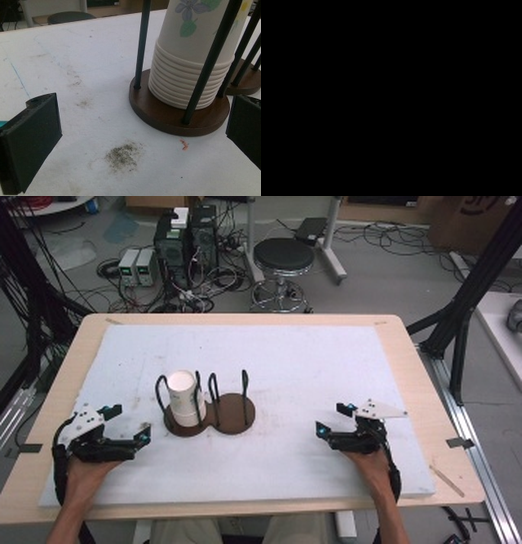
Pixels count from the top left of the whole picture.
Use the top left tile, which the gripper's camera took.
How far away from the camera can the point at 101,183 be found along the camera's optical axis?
123mm

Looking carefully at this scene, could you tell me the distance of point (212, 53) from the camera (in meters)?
0.117

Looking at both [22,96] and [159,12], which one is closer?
[22,96]

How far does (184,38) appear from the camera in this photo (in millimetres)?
139

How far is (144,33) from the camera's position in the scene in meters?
0.159

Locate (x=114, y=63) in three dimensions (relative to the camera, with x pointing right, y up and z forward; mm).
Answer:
(-24, 51, 263)

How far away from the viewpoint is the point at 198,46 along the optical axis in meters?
0.138

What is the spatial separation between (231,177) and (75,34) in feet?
1.092

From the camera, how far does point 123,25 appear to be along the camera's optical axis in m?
0.413

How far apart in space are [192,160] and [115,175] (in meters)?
0.064

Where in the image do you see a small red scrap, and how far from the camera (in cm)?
(184, 144), 15.6 cm

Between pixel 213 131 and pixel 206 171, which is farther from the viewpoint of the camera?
pixel 213 131

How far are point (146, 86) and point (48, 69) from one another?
0.136 metres

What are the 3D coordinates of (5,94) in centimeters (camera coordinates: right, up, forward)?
(-13.8, 0.4, 19.1)

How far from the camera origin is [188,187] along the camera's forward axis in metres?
0.126

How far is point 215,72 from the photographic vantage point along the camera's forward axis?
0.505 ft

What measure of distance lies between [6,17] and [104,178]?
2263 millimetres

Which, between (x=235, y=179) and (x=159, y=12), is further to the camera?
(x=159, y=12)
